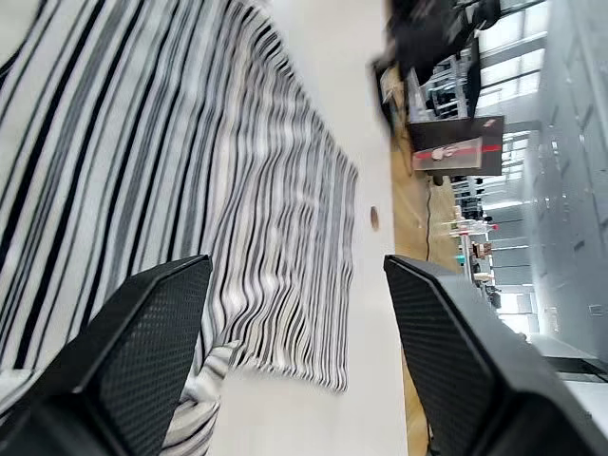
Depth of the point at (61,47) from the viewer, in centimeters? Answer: 14.1 cm
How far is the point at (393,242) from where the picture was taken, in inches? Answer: 24.0 in
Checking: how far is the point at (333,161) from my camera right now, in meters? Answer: 0.391 m
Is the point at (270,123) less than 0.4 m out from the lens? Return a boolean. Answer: True
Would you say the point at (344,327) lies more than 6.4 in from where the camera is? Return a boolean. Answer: True
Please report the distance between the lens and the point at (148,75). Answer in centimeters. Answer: 17.7 cm
